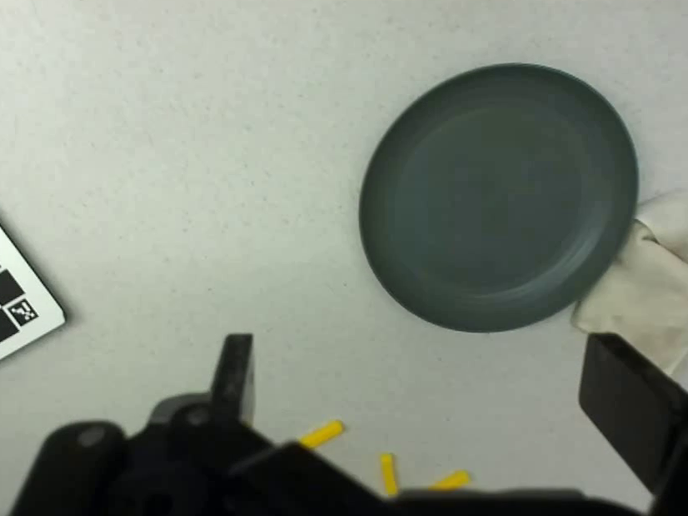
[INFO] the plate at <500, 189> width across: 10in
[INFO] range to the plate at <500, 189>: 23in
